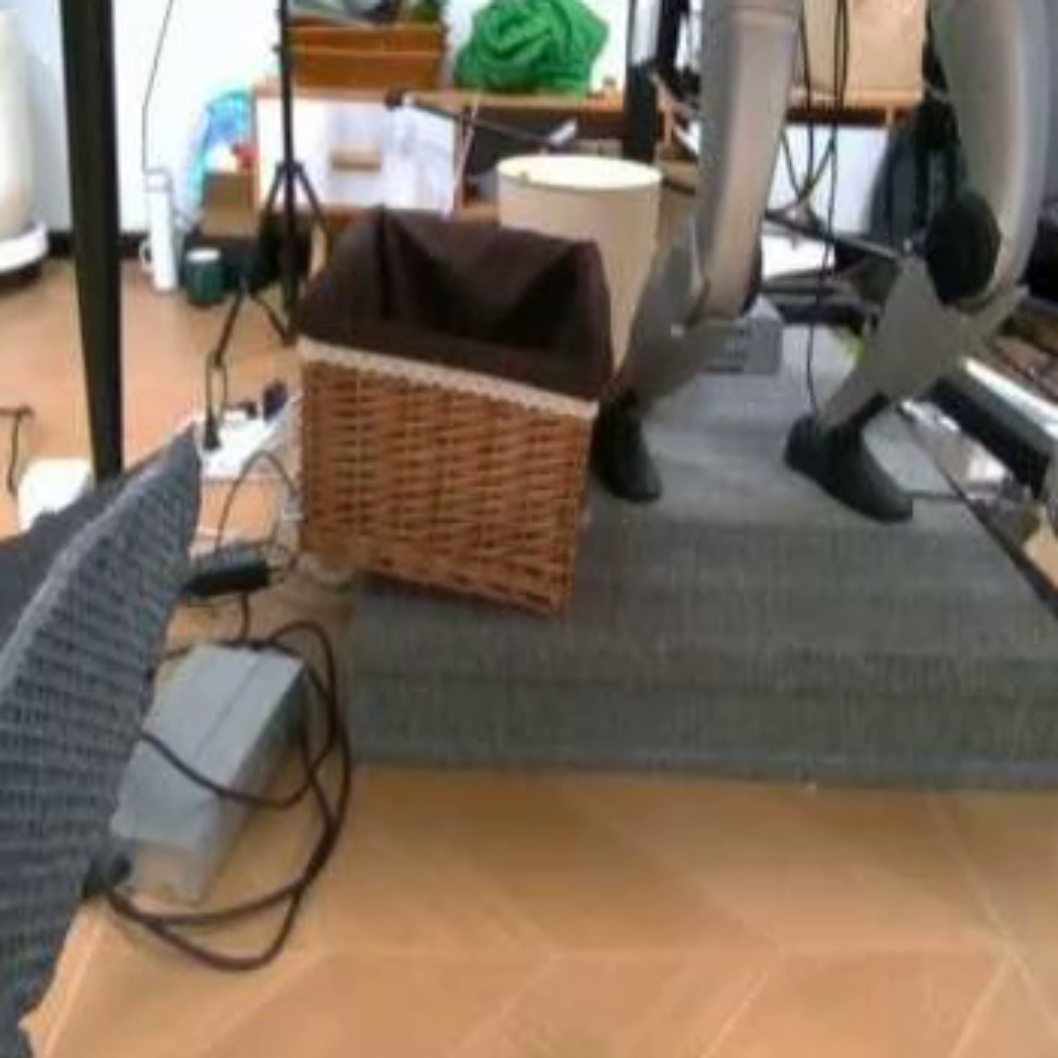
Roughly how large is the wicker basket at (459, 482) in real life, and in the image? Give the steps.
Real size ≈ 29.0 cm
Edge pixels: (302, 450), (580, 508)
Size in the image = √((580 − 302)² + (508 − 450)²) = 284 px
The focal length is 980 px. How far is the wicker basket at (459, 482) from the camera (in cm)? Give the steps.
Distance = focal length × real size / size in the image = 980 × 29.0 / 284 = 100.1 cm
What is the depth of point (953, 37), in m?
1.05
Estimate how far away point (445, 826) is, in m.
0.95
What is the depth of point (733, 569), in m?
1.12
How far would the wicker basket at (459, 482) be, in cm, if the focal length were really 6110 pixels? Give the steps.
Distance = focal length × real size / size in the image = 6110 × 29.0 / 284 = 623.9 cm
